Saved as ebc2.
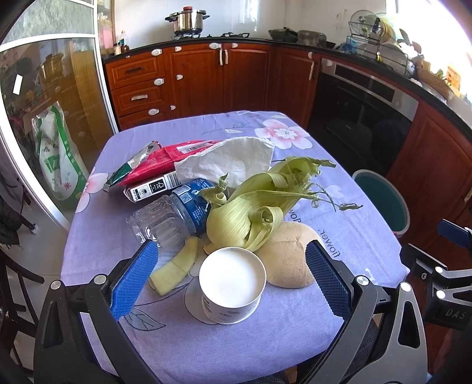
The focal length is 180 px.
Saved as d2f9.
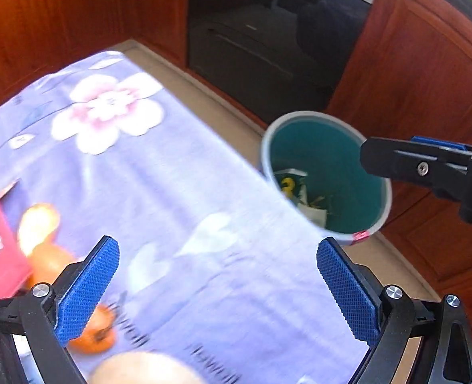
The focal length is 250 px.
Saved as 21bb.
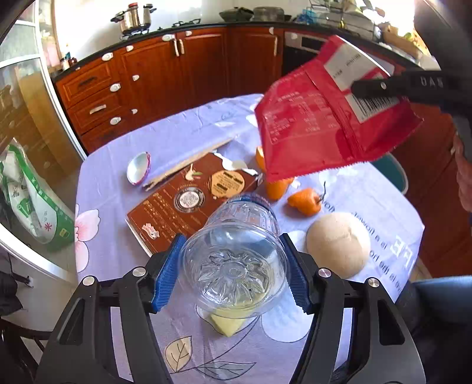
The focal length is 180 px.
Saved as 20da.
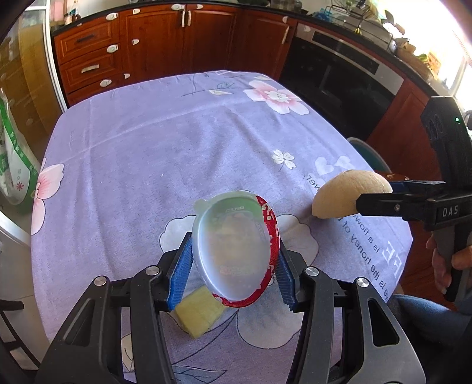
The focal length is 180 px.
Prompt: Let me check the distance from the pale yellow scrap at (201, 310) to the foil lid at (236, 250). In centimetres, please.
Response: 7.1 cm

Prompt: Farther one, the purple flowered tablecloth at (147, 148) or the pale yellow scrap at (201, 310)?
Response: the purple flowered tablecloth

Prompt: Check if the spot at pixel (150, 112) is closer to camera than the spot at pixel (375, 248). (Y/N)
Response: N

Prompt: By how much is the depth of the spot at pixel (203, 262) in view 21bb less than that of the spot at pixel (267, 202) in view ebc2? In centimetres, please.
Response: 13.4 cm

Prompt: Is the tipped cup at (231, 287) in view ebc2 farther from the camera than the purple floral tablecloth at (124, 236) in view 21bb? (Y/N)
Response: N

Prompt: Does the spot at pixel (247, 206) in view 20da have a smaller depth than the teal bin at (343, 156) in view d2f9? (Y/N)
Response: Y

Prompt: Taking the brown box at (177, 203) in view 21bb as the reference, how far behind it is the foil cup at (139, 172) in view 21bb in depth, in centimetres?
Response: 5.7 cm

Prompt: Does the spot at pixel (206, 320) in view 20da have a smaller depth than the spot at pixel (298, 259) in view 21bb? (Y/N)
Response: N

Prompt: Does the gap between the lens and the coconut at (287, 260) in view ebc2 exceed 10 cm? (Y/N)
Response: Y

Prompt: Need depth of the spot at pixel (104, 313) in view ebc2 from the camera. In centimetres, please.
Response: 4.3 cm

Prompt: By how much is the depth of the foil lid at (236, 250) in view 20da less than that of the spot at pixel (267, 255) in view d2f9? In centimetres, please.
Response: 11.3 cm

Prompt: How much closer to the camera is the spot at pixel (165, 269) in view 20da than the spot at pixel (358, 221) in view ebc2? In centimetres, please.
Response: 18.1 cm

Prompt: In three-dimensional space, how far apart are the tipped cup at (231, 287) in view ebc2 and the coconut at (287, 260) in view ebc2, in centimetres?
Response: 9.1 cm

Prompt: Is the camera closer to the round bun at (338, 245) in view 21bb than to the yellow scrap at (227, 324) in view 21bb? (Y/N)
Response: N

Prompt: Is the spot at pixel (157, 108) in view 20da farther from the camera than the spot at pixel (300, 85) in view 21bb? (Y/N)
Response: Y

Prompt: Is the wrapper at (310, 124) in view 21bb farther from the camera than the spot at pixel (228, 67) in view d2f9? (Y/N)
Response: N

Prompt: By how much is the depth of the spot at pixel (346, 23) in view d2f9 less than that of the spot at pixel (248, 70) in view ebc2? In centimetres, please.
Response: 72.6 cm

